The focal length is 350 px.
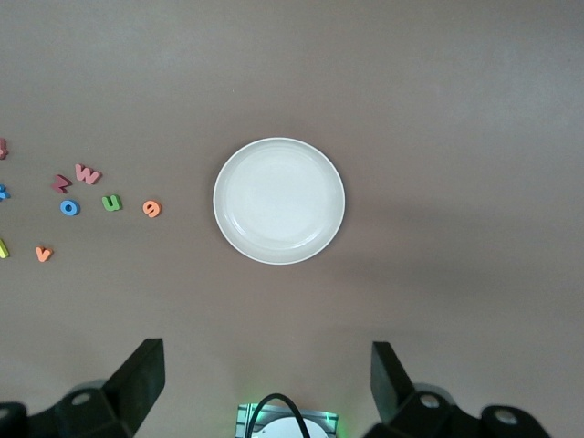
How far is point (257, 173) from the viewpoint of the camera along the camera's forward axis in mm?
540

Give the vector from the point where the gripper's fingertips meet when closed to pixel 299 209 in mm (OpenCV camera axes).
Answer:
(19, -77, 393)

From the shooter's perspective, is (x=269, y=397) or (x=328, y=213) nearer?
(x=328, y=213)

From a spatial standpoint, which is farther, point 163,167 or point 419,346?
point 419,346

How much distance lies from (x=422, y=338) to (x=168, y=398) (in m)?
0.492

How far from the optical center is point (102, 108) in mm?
517

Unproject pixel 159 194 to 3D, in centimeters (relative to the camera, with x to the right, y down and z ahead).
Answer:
(-21.3, -4.0, 55.6)

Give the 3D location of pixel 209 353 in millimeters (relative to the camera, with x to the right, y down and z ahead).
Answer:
(-155, 244, 644)

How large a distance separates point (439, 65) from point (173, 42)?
1.235 ft

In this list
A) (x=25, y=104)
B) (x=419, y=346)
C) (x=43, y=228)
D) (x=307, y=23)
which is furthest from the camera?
(x=419, y=346)

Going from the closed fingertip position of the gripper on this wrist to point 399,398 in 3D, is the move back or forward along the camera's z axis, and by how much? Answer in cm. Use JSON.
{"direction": "back", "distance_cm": 5.0}

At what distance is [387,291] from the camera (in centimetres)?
60.4

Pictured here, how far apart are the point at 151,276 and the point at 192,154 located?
0.224m

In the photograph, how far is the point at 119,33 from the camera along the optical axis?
1.599ft

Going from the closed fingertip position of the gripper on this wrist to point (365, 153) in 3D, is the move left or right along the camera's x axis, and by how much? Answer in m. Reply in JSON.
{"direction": "right", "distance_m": 0.119}

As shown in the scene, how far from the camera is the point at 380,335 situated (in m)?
0.629

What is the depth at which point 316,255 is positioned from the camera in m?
0.585

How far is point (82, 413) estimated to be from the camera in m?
0.099

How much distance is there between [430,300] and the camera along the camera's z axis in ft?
1.998

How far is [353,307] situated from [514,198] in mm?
314

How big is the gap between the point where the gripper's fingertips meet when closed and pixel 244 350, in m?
0.516

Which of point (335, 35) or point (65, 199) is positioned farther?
point (65, 199)

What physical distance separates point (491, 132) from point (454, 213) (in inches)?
5.23

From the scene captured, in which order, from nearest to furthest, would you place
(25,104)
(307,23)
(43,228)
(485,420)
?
(485,420) < (307,23) < (25,104) < (43,228)

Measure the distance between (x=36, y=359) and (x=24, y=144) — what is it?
398 millimetres

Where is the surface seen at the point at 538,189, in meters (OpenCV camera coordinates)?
(0.386, -0.049, 0.552)

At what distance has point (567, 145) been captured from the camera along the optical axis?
0.532m
